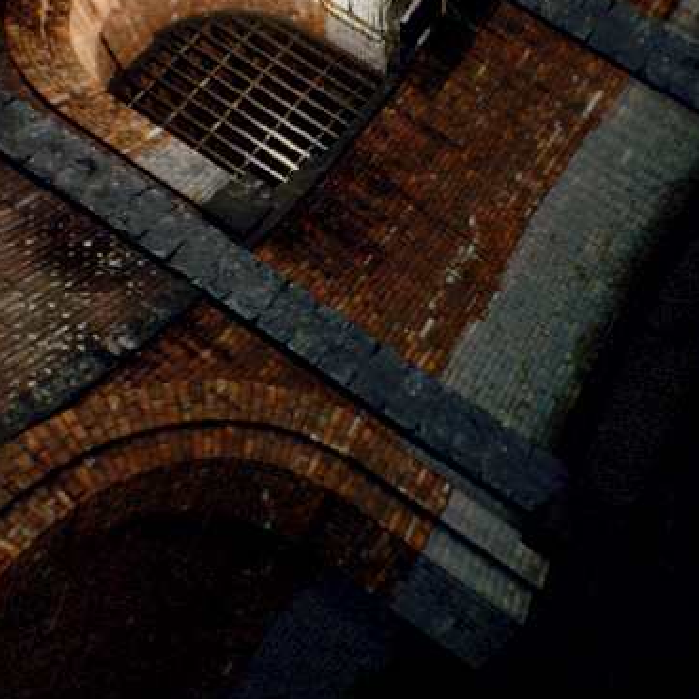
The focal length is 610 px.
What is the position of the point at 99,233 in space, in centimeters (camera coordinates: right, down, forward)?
(-260, -127, 667)

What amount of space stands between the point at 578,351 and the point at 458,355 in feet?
4.84

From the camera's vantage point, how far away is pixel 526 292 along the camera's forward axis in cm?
716

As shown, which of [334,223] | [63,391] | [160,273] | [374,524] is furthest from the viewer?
[334,223]

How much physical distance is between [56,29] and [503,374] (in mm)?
7085

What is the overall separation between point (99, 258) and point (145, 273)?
1.56ft

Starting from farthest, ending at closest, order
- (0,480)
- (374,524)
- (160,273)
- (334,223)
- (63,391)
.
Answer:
(334,223), (160,273), (374,524), (63,391), (0,480)

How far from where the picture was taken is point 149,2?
1008 cm

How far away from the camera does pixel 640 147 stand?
7.25m

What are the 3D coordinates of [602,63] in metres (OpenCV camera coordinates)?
(3.34, -3.74, 7.24)

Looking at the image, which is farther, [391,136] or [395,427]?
[391,136]

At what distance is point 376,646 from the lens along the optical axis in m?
7.81

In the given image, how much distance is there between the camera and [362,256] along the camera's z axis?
23.4 ft

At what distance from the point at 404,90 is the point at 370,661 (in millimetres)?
7140

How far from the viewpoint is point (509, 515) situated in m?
6.15

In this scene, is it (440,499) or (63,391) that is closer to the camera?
(63,391)

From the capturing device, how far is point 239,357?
6.33 metres

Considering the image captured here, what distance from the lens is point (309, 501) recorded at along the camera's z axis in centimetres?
603

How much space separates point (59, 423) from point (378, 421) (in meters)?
2.79

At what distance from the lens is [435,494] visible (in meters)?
5.95

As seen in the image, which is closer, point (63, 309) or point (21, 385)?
point (21, 385)

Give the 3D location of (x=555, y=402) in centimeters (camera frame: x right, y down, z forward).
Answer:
(234, 57, 677)

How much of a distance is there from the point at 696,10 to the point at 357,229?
17.1ft
